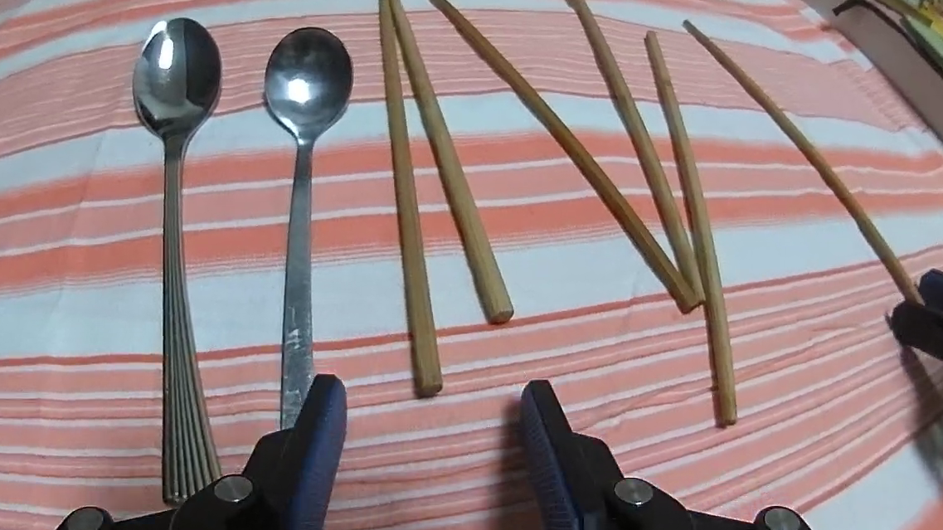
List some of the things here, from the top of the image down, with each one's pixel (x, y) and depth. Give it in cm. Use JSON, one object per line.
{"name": "metal spoon", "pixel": [177, 76], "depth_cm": 18.1}
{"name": "metal spoon", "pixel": [308, 85], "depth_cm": 18.3}

